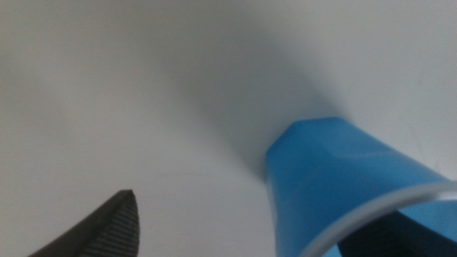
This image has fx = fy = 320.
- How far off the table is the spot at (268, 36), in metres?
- 0.000 m
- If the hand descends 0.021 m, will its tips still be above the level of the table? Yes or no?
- yes
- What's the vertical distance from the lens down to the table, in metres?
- 0.138 m
